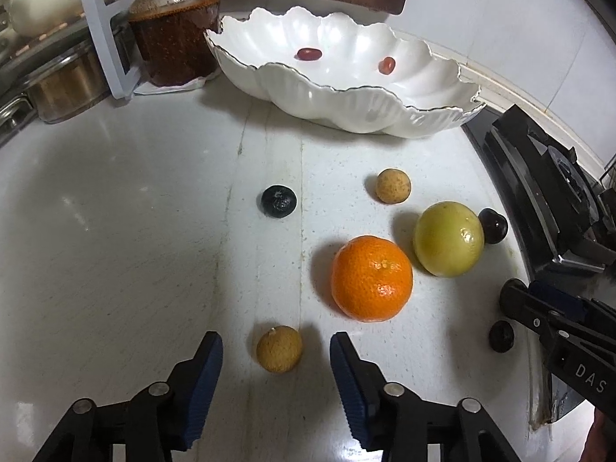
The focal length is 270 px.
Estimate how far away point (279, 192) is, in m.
0.166
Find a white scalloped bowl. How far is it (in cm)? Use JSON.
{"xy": [341, 90], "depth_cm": 14.1}
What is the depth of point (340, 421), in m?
0.123
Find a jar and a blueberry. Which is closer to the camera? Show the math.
Jar: pixel (164, 47), depth ~ 19.5 cm
Blueberry: pixel (277, 198), depth ~ 16.5 cm
Depths: 16.5 < 19.5
Answer: blueberry
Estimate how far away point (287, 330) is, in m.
0.126
